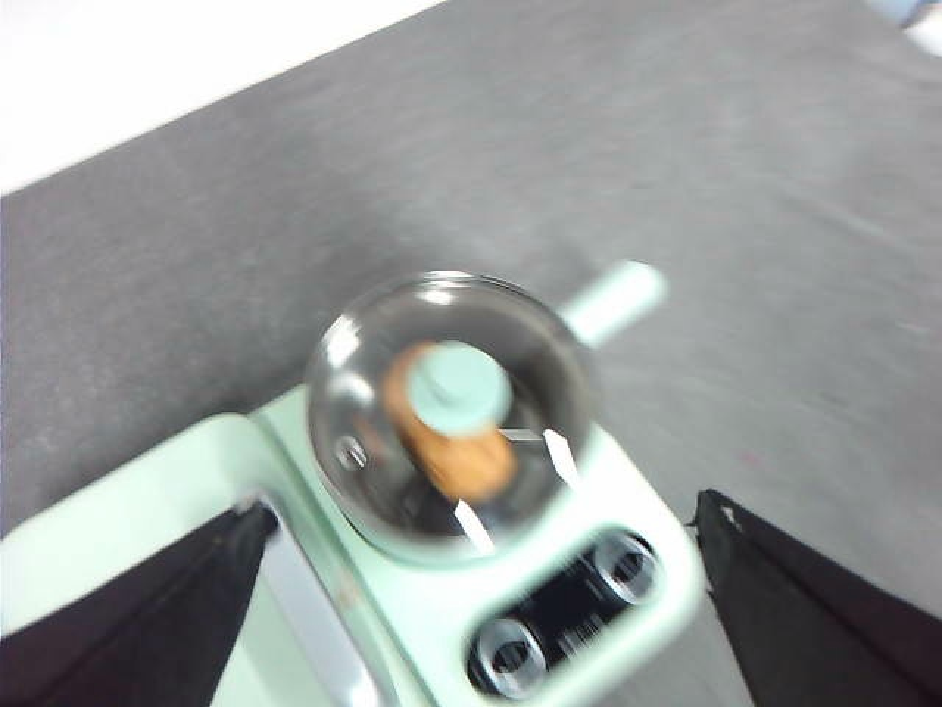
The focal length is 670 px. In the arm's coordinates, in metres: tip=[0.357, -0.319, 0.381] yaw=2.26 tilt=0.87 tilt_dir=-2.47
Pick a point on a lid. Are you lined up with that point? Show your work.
Lid: at (452, 386)
Spot straight below the gripper: (473, 660)
Offset right in the image ≈ -0.011 m
Offset up in the image ≈ 0.109 m
Image right, in the arm's axes = (cos(yaw), sin(yaw)) = (cos(2.26), sin(2.26)) = (-0.636, 0.772)
Image up, in the arm's axes = (-sin(yaw), cos(yaw)) = (-0.772, -0.636)
Move = offset right × image right + offset up × image up = -0.011 × (-0.636, 0.772) + 0.109 × (-0.772, -0.636) = (-0.077, -0.078) m
New position = tip + move = (0.357, -0.319) + (-0.077, -0.078) = (0.280, -0.397) m
Length of the move = √((-0.077)² + (-0.078)²) = 0.110 m
Lined up (within 0.02 m)? 0.110 ≥ 0.02, so no
